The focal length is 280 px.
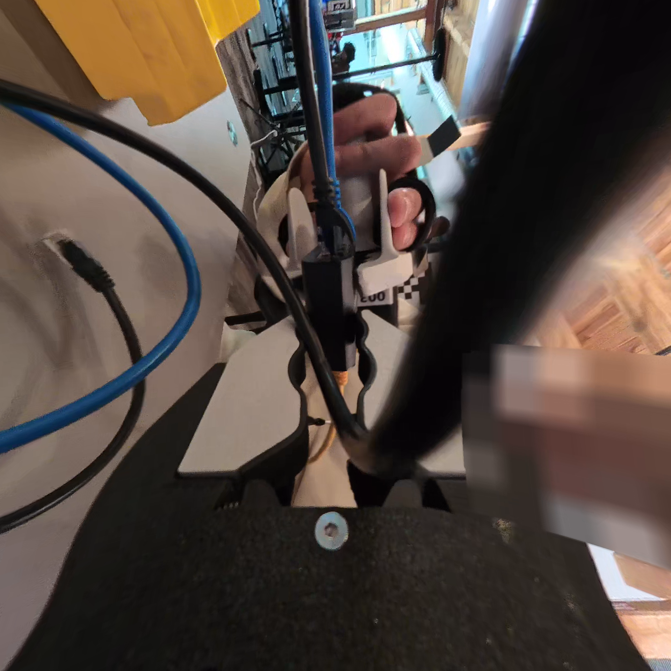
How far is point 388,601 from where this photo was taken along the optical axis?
41 mm

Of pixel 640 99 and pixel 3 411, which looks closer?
pixel 640 99

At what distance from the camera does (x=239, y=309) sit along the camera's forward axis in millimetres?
1661

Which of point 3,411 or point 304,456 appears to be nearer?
point 304,456

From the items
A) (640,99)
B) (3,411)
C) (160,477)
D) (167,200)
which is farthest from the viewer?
(167,200)

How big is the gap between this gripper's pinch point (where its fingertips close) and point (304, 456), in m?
0.080

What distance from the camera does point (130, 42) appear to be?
18.4cm

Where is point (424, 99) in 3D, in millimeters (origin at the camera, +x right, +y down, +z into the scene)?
(1531, -4057, 4845)

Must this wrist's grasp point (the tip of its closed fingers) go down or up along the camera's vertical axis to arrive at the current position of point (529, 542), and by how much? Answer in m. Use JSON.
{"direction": "down", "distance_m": 0.047}

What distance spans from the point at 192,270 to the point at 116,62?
0.598 feet

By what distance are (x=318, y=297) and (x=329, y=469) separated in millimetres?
343

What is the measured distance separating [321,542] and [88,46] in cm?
31.3

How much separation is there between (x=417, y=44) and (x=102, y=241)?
22.314 ft

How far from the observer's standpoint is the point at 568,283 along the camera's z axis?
3233mm

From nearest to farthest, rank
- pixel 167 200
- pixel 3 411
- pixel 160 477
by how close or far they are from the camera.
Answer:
pixel 160 477
pixel 3 411
pixel 167 200

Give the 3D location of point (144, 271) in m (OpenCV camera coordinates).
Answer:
(-0.162, -0.054, 0.239)

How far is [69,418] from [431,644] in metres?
0.100

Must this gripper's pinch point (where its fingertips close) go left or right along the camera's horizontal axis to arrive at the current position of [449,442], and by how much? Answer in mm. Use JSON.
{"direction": "right", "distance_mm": 28}

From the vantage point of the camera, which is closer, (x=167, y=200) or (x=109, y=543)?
(x=109, y=543)

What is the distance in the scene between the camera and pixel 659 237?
2.463 m

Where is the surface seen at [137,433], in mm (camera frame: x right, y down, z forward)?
(-150, 74, 213)

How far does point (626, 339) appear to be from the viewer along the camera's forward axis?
8.953 feet

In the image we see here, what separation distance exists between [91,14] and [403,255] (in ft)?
0.808

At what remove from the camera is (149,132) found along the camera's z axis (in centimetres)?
26.4

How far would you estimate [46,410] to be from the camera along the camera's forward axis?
155 millimetres

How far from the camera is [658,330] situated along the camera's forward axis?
237.9 cm

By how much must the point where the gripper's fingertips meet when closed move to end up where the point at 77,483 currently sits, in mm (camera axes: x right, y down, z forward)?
(-137, 89, 8)
